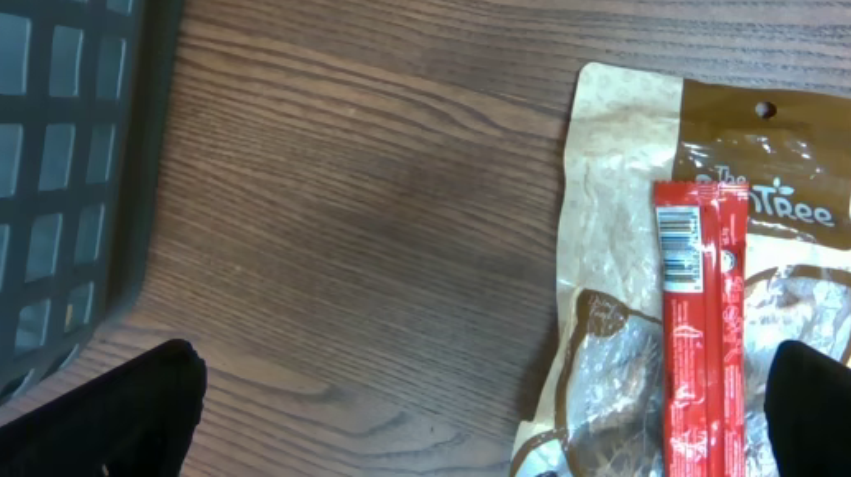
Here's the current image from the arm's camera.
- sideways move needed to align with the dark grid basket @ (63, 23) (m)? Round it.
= left 0.15
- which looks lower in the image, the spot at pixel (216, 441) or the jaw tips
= the spot at pixel (216, 441)
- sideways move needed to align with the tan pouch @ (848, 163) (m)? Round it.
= right 0.15
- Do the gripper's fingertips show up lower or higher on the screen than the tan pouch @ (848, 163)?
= lower
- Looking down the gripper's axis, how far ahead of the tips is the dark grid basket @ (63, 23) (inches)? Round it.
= 5
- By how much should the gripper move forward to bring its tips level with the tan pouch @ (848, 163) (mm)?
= 122
